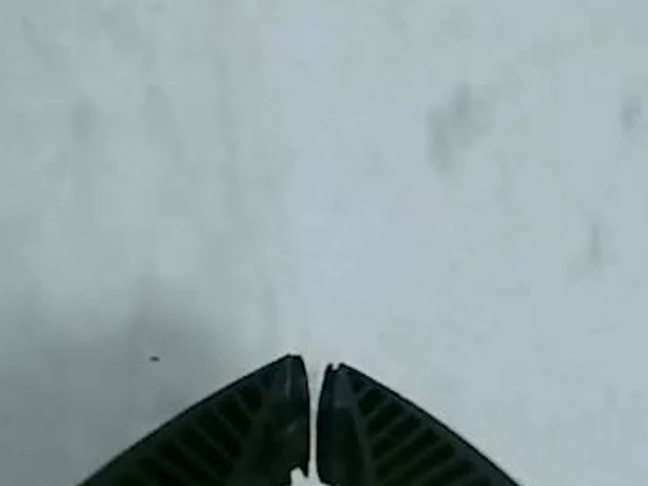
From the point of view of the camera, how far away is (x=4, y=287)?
15.2 centimetres

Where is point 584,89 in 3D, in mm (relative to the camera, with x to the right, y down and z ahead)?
(66, -39, 204)

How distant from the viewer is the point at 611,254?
0.201 meters

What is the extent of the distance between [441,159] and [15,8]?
0.095 meters

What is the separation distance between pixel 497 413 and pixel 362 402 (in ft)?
0.243

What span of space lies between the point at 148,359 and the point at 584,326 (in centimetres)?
10.4

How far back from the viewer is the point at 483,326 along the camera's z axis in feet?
0.610

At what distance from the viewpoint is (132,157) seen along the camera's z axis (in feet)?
0.534

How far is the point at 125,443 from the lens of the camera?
0.509ft

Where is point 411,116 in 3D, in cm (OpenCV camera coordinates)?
(2.0, -2.9, 18.6)

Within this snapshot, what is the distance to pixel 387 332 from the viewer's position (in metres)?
0.177

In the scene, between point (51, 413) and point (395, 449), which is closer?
point (395, 449)

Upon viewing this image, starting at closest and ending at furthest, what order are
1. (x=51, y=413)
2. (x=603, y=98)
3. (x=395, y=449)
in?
(x=395, y=449) < (x=51, y=413) < (x=603, y=98)

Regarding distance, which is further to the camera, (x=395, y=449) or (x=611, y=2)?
(x=611, y=2)

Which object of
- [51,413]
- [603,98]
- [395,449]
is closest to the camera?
[395,449]

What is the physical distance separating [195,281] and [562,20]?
115mm

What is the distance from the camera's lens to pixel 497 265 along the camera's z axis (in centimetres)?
18.9

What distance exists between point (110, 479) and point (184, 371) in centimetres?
6.0

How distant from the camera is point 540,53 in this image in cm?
20.1

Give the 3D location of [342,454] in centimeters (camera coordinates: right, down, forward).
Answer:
(0.3, 3.1, 11.8)

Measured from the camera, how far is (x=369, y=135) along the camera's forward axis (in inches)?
7.16
